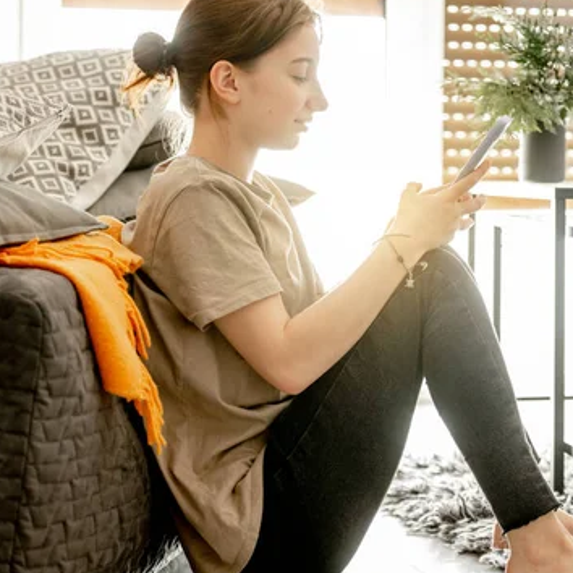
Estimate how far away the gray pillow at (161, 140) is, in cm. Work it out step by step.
Opposite edges: (175, 111), (133, 170)
Physical span ~ 11.0 cm
Span in the image = sqrt((175 - 133)**2 + (170 - 111)**2) = 72 px
Focal length ~ 2160 px
Distance from the camera = focal length * physical span / span in the image = 2160 * 11.0 / 72 = 330.0 cm
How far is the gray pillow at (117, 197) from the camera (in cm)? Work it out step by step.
Opposite edges: (152, 167), (106, 215)
Physical span ~ 9.9 cm
Span in the image = sqrt((152 - 106)**2 + (215 - 167)**2) = 66 px
Distance from the camera = focal length * physical span / span in the image = 2160 * 9.9 / 66 = 324.0 cm
